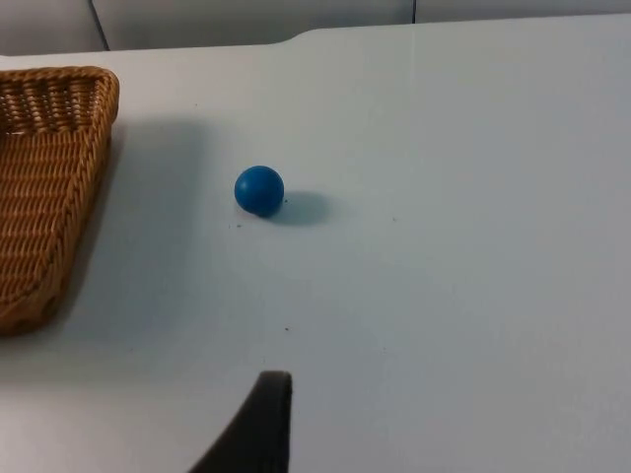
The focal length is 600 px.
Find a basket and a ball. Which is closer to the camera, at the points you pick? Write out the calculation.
Basket: at (43, 187), depth ≈ 56.9 cm
Ball: at (258, 189), depth ≈ 50.6 cm
Depths: 50.6 < 56.9
Answer: ball
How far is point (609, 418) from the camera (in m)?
0.39
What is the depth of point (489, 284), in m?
0.47
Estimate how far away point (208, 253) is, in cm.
51.0
